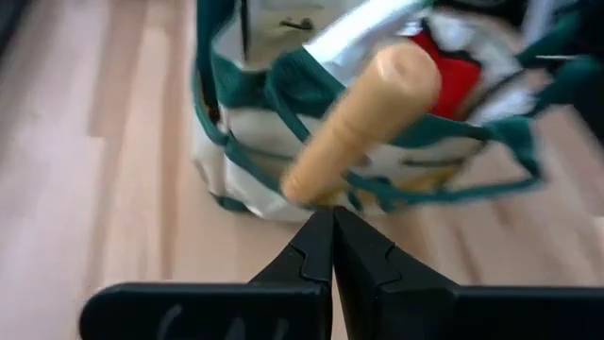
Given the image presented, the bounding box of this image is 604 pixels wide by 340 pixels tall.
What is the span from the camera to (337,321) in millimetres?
227

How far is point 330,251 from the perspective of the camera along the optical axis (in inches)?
2.87

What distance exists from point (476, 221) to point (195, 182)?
0.928 feet

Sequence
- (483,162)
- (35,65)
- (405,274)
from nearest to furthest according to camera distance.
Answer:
(405,274) → (35,65) → (483,162)

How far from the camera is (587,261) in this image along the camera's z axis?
1.108ft

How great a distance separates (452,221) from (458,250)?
31 millimetres

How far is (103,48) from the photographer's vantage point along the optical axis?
0.29 metres

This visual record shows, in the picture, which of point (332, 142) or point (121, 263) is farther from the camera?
point (121, 263)

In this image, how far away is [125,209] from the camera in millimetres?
225

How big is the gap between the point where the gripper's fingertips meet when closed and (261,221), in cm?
15.0

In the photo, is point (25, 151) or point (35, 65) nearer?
point (25, 151)

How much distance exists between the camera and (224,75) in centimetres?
14.3

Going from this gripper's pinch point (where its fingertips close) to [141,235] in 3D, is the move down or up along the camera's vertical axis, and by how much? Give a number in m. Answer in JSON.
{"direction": "down", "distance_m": 0.026}

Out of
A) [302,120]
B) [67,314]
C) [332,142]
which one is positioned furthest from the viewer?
[67,314]

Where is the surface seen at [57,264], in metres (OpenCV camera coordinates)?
(-0.159, 0.059, 0.195)

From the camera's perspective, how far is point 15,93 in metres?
0.24

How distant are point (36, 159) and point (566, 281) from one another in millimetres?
495

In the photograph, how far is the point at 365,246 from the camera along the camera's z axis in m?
0.07

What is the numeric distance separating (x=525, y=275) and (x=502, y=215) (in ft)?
0.21

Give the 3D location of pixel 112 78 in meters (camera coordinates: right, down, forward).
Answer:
(-0.176, -0.086, 0.279)

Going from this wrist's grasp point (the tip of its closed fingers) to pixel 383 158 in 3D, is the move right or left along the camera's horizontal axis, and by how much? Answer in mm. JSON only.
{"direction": "right", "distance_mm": 31}

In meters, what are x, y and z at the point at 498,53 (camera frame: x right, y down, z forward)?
(0.129, -0.079, 0.200)

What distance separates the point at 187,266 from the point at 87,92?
0.18m

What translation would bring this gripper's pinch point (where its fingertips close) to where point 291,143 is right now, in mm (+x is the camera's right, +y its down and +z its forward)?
(-17, -35, 52)

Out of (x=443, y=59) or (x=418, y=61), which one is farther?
(x=443, y=59)

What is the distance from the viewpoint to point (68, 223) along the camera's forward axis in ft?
0.68

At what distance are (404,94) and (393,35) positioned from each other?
0.13m
